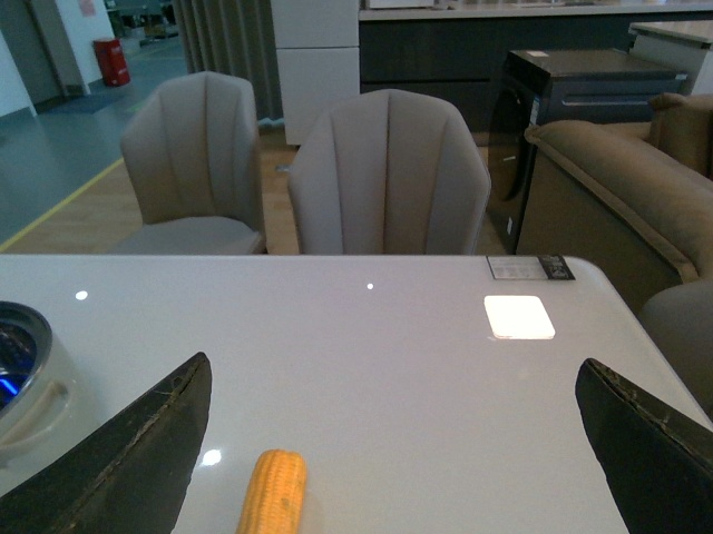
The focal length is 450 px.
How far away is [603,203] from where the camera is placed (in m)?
1.251

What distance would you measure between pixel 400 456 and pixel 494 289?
36.2cm

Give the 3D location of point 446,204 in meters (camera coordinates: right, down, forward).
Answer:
(0.211, -0.161, 1.051)

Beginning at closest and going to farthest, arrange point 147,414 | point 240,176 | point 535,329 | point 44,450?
point 147,414
point 44,450
point 535,329
point 240,176

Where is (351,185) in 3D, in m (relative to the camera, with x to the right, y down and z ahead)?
(-0.013, -0.207, 1.056)

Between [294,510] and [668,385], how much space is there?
1.596 feet

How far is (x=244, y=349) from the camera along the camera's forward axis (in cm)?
62.2

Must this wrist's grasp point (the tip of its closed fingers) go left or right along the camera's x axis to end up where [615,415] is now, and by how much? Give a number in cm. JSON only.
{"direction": "right", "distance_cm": 4.3}

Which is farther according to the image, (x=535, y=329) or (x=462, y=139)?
(x=462, y=139)

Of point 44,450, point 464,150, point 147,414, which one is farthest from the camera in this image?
point 464,150

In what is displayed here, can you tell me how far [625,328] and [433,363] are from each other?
0.301 meters

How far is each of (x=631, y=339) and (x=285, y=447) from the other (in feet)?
1.647

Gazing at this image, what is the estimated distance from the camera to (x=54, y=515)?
0.058m

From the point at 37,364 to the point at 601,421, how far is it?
45.3cm

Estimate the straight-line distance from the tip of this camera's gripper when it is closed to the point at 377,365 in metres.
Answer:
0.504

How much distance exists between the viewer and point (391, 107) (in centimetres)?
102.4

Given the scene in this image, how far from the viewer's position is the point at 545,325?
658 millimetres

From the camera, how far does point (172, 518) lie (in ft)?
0.277

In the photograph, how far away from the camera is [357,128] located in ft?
3.355

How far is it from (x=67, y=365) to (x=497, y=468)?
447mm

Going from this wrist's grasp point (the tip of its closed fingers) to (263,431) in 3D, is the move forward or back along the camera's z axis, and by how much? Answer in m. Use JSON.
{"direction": "forward", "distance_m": 0.393}

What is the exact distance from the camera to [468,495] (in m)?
0.435

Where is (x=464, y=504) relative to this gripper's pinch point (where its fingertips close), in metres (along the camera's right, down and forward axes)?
(0.096, 0.203, 0.327)

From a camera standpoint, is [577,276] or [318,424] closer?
[318,424]

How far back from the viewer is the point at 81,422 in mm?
422

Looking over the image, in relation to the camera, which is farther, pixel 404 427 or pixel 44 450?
pixel 404 427

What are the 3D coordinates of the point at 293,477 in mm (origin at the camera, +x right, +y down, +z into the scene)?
(-57, 185, 396)
